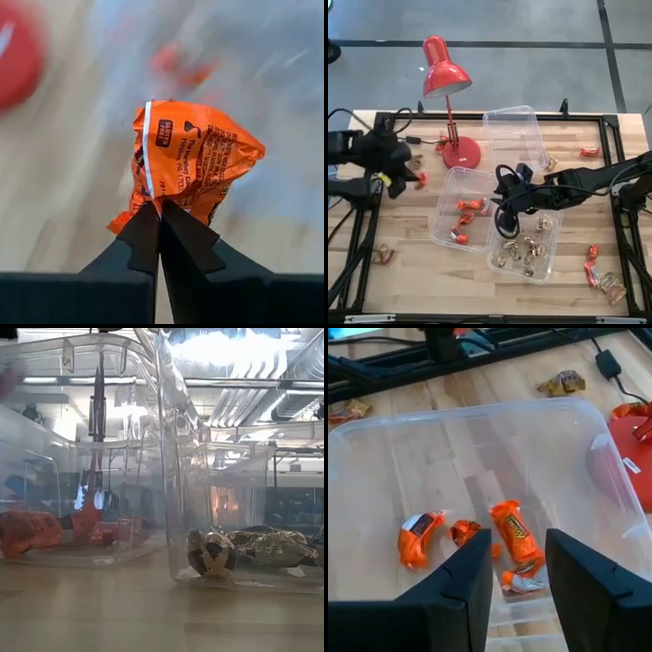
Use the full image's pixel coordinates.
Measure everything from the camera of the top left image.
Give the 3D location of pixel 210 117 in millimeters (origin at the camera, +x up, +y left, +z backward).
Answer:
(17, -18, -112)

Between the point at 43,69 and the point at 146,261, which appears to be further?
the point at 43,69

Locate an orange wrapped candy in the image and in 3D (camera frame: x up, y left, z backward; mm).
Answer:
(191, 157), at (1, -11, -108)

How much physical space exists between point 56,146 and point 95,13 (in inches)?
6.60

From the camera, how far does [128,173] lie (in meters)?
0.32

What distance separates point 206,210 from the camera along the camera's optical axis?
0.395ft

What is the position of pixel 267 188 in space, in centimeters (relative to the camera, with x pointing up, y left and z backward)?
(-3.3, -13.0, -37.7)

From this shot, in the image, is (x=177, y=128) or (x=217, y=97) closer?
(x=177, y=128)

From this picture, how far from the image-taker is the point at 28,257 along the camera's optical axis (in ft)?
0.86

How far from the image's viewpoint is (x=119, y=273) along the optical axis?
0.186 ft

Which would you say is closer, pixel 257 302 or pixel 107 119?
pixel 257 302

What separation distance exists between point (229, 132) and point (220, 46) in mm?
320

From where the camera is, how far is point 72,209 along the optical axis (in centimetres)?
28.7

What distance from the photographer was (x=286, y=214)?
380 mm

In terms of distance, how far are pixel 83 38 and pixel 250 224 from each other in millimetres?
293

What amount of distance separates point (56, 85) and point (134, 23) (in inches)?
5.02

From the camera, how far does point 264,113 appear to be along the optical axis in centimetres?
39.9

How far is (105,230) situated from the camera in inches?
11.60
